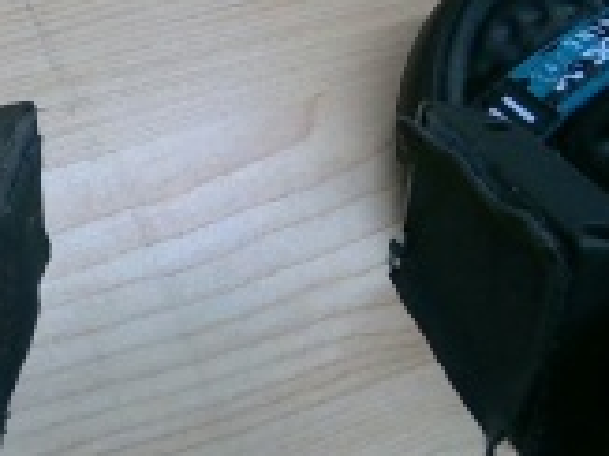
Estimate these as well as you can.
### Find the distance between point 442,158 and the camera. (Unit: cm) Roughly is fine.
Point 442,158 sits 10 cm from the camera.

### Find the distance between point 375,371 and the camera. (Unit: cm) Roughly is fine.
Point 375,371 sits 21 cm from the camera.

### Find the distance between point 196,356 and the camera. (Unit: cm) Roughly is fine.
Point 196,356 sits 20 cm from the camera.

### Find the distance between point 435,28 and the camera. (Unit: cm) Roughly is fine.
Point 435,28 sits 23 cm from the camera.

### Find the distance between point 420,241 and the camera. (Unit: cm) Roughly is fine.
Point 420,241 sits 11 cm from the camera.

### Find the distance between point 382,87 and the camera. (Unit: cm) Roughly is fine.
Point 382,87 sits 25 cm from the camera.

